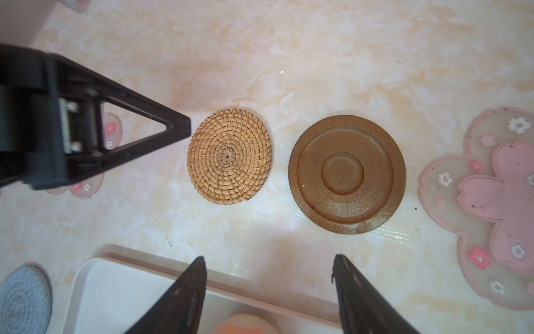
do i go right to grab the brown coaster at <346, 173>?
Yes.
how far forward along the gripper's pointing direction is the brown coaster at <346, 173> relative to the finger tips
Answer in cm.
It's 10.0 centimetres.
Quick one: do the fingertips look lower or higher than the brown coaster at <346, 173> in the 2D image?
The fingertips are lower in the 2D image.
